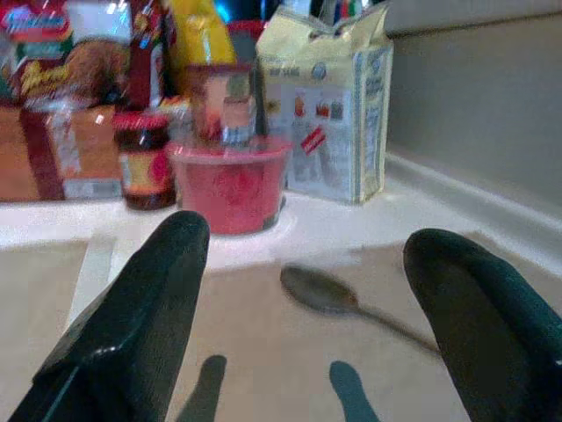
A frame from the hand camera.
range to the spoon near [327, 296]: 25.7 centimeters
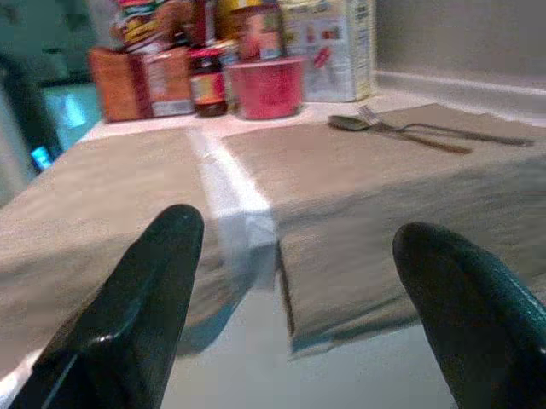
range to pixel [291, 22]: 59.1 centimeters
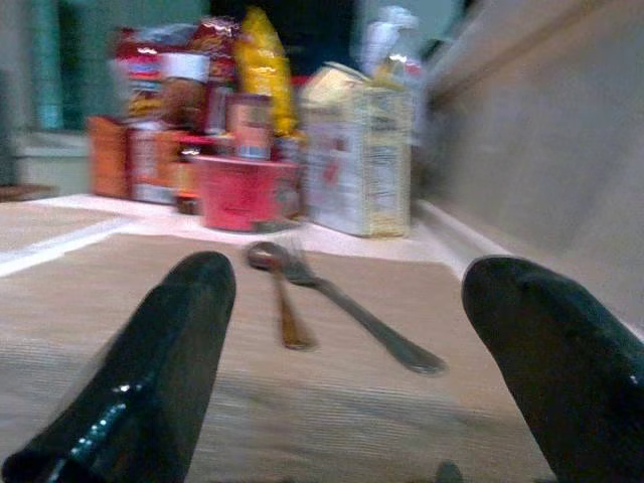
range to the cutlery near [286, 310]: 25.2 centimeters
